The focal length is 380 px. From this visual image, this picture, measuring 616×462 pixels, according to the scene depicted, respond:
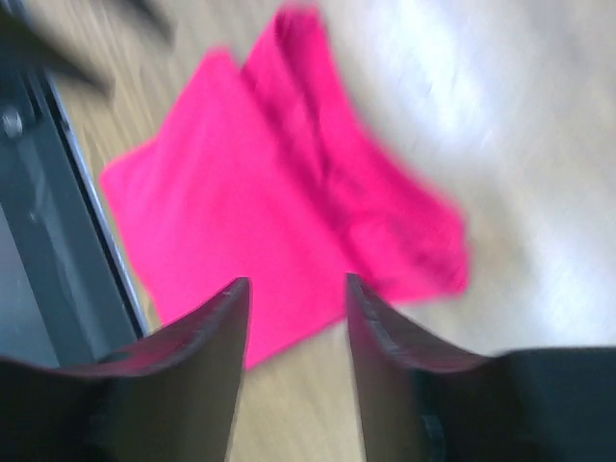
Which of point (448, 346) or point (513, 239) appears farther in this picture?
point (513, 239)

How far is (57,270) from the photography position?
0.41m

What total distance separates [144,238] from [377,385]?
288 millimetres

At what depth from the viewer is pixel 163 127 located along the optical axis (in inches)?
12.11

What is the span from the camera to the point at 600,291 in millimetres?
221

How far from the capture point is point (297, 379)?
0.30 m

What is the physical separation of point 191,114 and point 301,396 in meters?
0.24

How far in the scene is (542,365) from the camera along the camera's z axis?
1.29 inches

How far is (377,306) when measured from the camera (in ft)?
0.35

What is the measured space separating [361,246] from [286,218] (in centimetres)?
5.7

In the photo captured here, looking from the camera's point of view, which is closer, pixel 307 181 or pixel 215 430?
pixel 215 430

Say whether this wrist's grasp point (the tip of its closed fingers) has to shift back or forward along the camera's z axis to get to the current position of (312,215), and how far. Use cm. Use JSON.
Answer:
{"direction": "forward", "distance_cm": 11.5}

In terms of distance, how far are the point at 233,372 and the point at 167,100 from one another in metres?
0.29

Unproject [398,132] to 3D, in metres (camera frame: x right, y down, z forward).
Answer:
(0.061, -0.070, 0.261)

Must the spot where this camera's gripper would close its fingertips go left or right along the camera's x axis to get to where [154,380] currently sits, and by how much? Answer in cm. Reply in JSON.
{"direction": "left", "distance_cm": 2.0}

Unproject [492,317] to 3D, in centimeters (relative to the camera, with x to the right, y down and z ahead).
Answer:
(11.8, 5.4, 24.4)

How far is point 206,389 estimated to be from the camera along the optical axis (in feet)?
0.29

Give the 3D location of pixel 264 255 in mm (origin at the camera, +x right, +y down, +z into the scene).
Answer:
(-33, 16, 278)

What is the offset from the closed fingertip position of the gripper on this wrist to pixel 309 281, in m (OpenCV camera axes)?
(0.005, 0.015, 0.125)

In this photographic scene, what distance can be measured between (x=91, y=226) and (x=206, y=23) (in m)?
0.23

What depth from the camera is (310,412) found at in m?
0.30

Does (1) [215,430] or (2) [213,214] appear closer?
(1) [215,430]

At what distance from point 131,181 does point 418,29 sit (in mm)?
250

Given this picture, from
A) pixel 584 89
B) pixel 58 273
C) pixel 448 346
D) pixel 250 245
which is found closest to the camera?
pixel 448 346

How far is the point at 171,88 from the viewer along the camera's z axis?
335 millimetres

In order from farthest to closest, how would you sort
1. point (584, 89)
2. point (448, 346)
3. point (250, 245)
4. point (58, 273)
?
point (58, 273) > point (250, 245) > point (584, 89) > point (448, 346)

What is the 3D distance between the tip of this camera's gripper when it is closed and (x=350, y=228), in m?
0.12
